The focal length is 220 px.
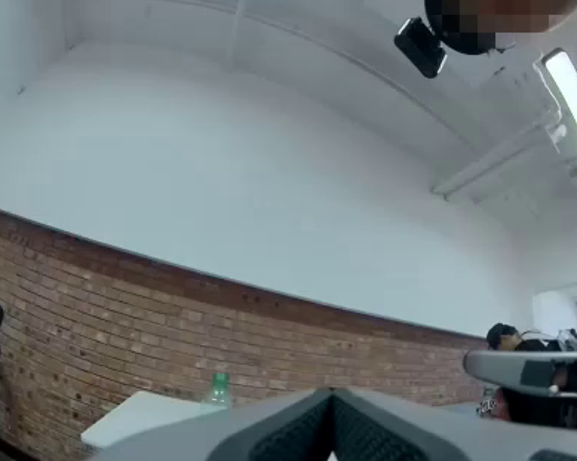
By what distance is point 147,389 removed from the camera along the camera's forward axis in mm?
923

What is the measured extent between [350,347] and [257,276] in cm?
77.0

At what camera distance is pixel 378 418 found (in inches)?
2.30

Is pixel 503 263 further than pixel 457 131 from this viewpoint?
Yes

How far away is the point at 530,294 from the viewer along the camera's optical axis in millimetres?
1851

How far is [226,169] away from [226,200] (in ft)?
0.72

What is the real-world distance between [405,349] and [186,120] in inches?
88.89

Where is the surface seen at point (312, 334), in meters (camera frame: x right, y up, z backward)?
(0.131, -0.632, -1.264)

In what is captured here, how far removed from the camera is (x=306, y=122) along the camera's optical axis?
1775 millimetres

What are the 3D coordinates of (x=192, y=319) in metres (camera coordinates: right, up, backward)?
(-0.541, -0.460, -1.142)

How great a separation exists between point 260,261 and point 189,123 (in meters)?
1.05

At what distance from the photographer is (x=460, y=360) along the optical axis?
144.7cm

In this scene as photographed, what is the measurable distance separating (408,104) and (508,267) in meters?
2.38

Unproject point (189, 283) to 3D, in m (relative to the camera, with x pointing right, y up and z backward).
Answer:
(-0.564, -0.279, -1.218)

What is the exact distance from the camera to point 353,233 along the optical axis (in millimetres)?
1476

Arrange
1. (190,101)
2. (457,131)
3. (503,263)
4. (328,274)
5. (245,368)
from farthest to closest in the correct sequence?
1. (503,263)
2. (457,131)
3. (190,101)
4. (328,274)
5. (245,368)

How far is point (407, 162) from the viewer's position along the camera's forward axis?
2017 mm

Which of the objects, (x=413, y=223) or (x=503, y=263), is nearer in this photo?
(x=413, y=223)

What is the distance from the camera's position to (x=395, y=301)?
4.427 ft

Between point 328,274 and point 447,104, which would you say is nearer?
point 328,274

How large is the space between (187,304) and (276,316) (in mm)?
507

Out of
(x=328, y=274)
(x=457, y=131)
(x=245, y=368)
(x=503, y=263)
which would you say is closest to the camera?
(x=245, y=368)

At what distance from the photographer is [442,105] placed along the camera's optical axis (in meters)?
1.66
